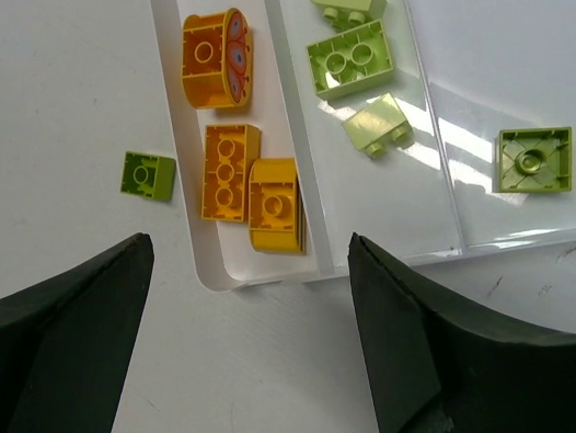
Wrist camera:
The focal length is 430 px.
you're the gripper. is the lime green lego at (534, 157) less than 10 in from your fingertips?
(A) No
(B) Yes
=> (B)
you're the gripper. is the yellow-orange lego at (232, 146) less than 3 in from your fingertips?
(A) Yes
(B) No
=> (B)
